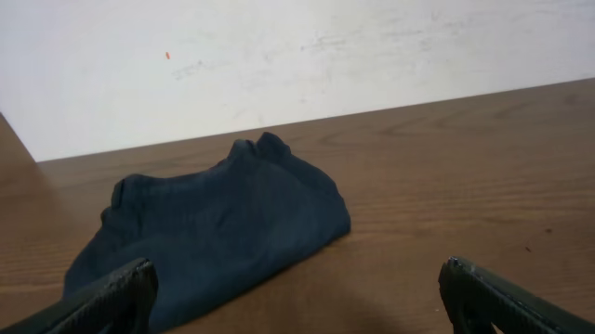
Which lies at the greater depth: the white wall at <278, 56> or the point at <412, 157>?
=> the white wall at <278, 56>
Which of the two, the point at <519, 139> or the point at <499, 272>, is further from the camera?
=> the point at <519, 139>
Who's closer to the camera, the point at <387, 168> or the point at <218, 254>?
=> the point at <218, 254>
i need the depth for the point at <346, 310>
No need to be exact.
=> 10 in
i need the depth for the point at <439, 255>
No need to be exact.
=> 12 in
